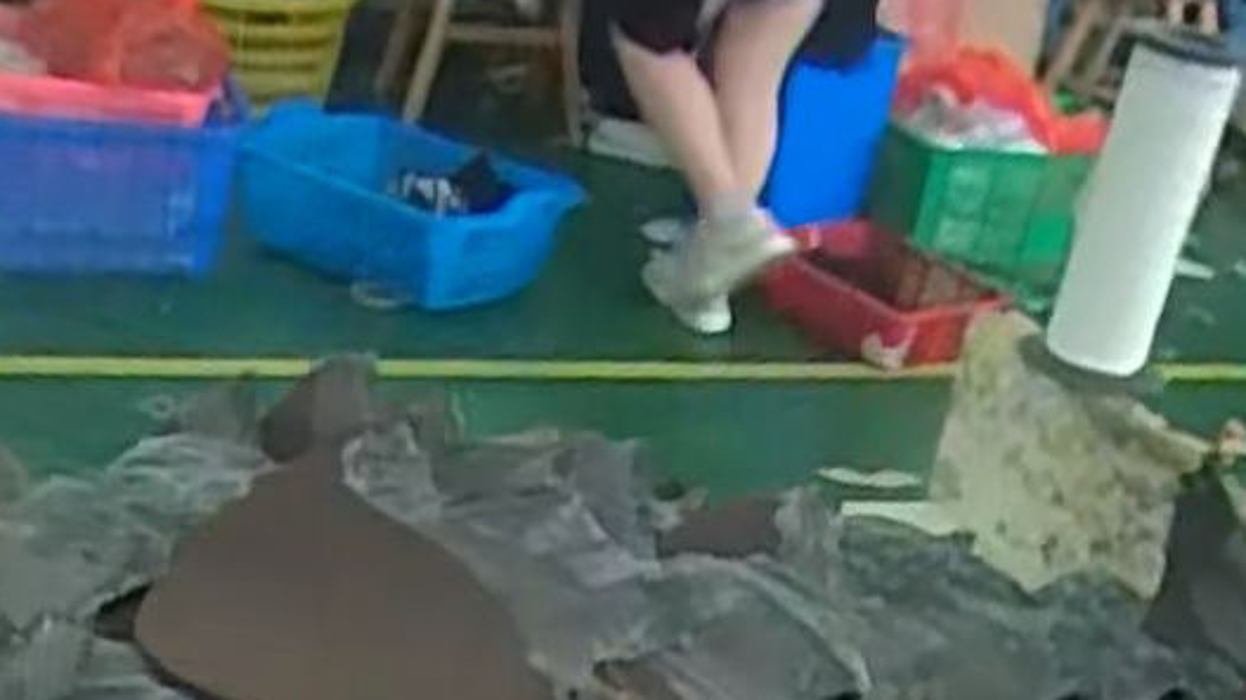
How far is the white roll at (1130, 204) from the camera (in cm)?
71.9
